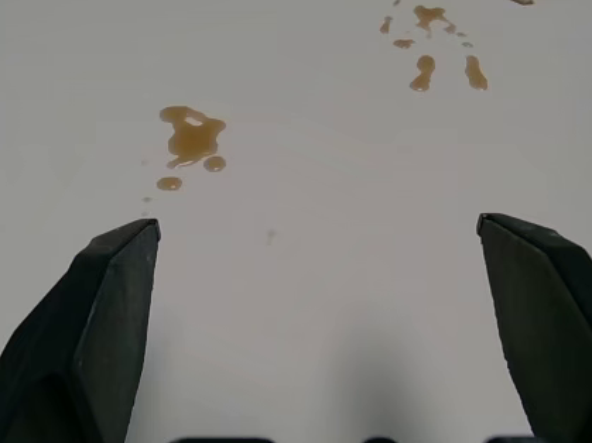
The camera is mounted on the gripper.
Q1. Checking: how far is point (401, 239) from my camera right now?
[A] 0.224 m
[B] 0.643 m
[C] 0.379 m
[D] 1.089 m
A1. A

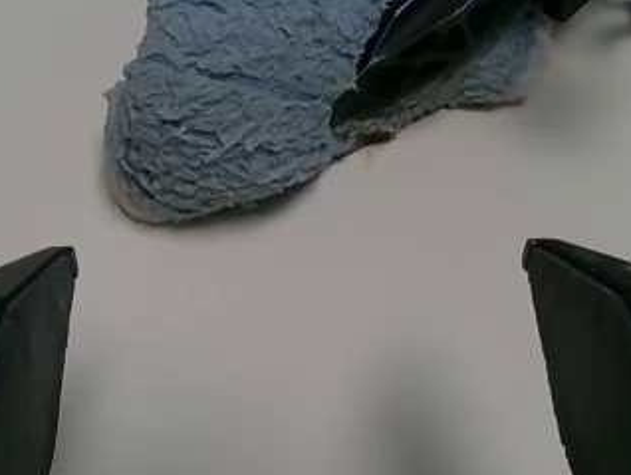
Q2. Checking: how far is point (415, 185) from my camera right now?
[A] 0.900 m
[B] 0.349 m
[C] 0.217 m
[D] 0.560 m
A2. C

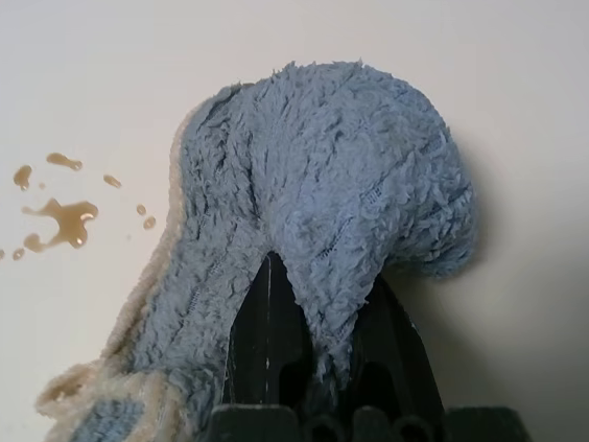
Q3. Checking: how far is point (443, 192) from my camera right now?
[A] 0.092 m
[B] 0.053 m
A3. A

